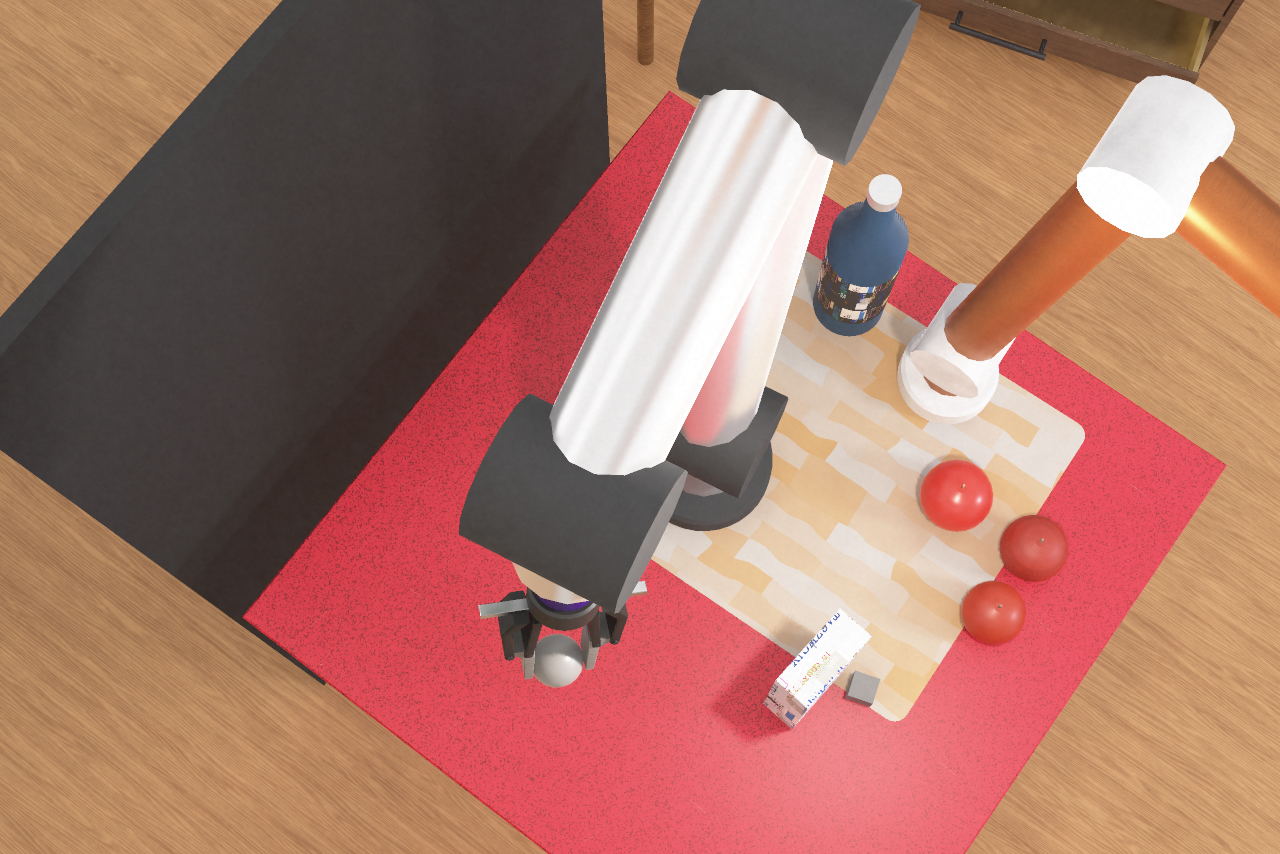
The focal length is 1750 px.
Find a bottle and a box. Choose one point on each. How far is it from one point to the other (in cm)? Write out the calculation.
Bottle: pixel (862, 260), depth: about 166.8 cm
Box: pixel (816, 668), depth: about 158.5 cm
Difference in the image plane: about 38.2 cm
Depth difference = 166.8 - 158.5 = 8.3 cm
Distance = sqrt(difference in the image plane^2 + depth difference^2) = sqrt(38.2^2 + 8.3^2) = 39.1 cm
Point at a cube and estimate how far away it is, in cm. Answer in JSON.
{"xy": [862, 688], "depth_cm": 173.2}
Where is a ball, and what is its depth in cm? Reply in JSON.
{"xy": [557, 660], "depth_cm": 138.0}
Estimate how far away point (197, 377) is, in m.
1.579
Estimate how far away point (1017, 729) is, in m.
1.747
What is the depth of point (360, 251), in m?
1.730
